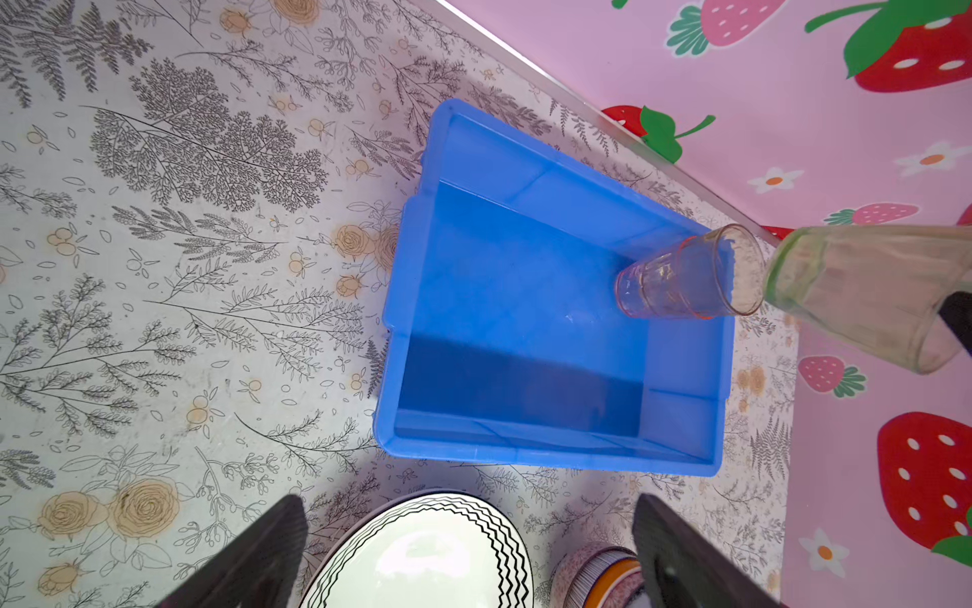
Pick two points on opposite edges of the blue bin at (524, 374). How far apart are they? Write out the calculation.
Actual size ≈ 24.2 cm
Opposite edges: (546, 466), (573, 159)
Apparent size = √((573 - 546)² + (466 - 159)²) = 308 px
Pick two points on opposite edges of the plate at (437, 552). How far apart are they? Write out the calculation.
Actual size ≈ 17.0 cm
Opposite edges: (331, 549), (526, 549)
Apparent size = 526 - 331 = 195 px
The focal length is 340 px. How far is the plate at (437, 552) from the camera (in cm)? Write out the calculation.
Depth = focal length × actual size / apparent size = 340 × 17.0 / 195 = 29.6 cm
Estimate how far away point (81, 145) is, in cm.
24.3
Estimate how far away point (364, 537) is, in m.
0.28
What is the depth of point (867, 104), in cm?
38.2
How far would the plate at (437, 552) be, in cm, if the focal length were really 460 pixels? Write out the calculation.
Depth = focal length × actual size / apparent size = 460 × 17.0 / 195 = 40.1 cm
